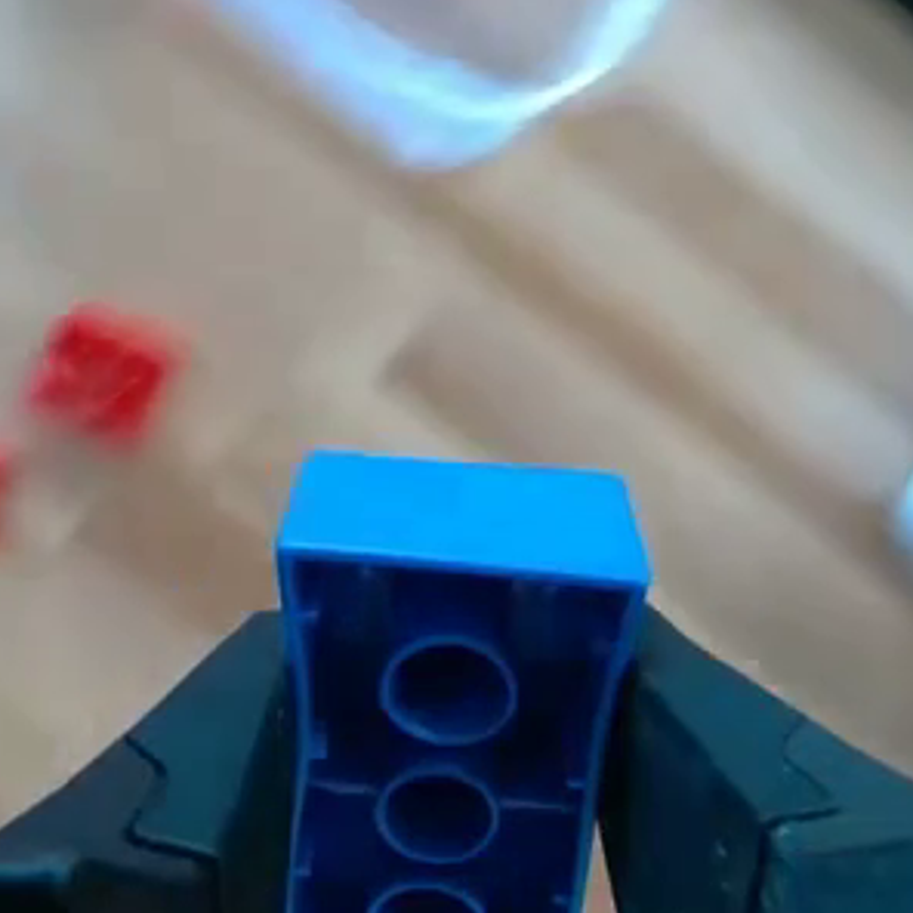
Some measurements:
how wide would u say the red block at [112, 356] is
Answer in meters. About 0.034 metres, judging by the image.
Which is further into the scene, the blue block at [461, 565] or the red block at [112, 356]? Probably the red block.
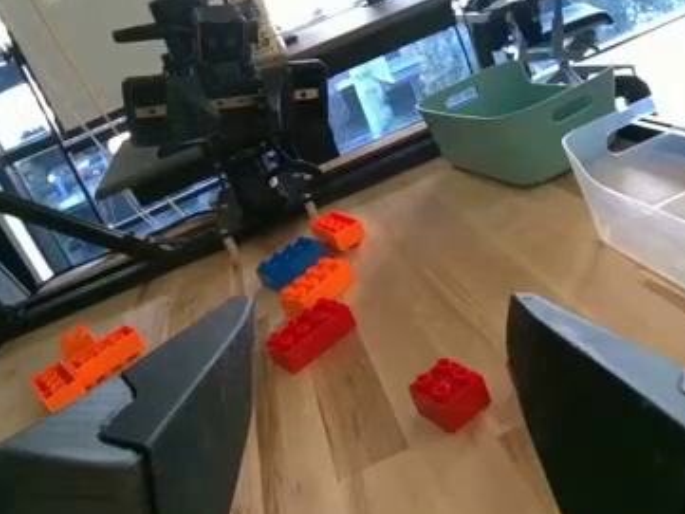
Which is further into the scene, the orange oblong brick at [338, 228] or the orange oblong block at [325, 279]? Probably the orange oblong brick.
